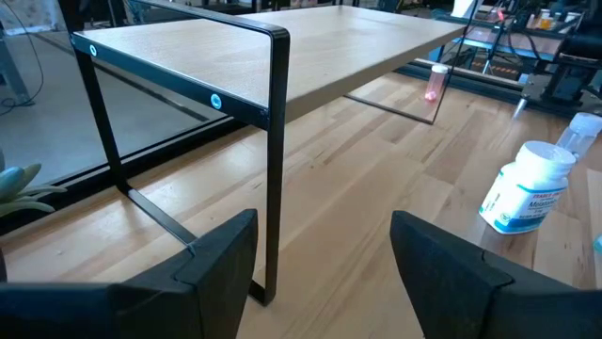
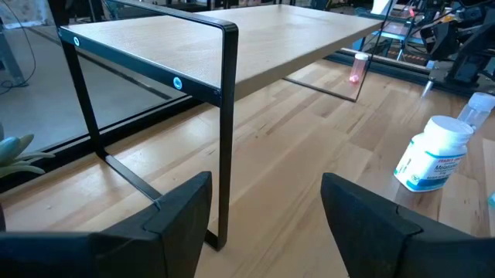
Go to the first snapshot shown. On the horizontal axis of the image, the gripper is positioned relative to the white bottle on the left.
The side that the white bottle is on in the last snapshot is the right.
